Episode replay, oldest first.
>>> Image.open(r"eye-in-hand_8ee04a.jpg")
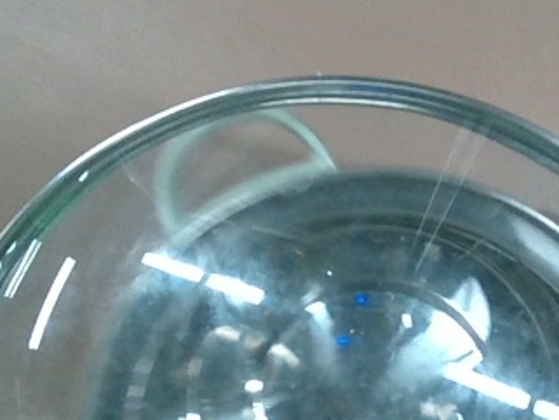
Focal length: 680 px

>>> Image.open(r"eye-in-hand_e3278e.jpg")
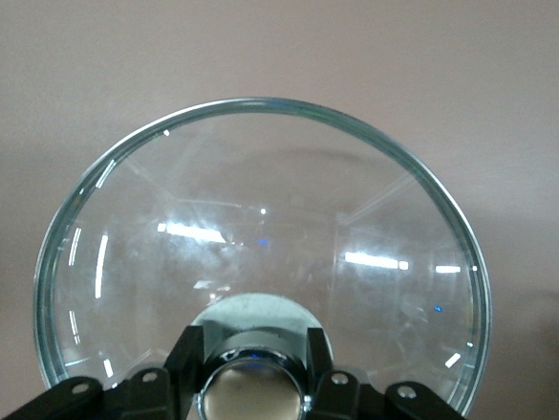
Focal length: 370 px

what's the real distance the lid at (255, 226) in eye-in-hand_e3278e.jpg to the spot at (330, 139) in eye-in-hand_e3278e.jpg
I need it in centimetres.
9.6 cm.
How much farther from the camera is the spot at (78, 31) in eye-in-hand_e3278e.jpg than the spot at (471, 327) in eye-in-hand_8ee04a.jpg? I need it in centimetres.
7.0 cm.
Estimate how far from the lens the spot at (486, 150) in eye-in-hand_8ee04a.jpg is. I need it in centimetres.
33.1 cm.
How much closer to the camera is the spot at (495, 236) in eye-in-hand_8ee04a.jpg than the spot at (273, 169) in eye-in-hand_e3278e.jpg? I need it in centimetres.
6.2 cm.
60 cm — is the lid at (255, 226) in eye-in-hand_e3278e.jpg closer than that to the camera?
Yep.
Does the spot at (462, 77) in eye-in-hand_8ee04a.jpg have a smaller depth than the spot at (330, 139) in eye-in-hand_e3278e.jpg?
Nope.
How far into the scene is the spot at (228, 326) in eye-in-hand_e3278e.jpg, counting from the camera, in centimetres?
15.6 cm.
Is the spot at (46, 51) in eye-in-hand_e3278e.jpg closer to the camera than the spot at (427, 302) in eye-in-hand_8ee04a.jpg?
Nope.
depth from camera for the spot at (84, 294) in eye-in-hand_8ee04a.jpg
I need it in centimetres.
22.7 cm.
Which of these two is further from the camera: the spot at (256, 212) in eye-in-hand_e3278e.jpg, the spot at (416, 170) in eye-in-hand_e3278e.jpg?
The spot at (256, 212) in eye-in-hand_e3278e.jpg.
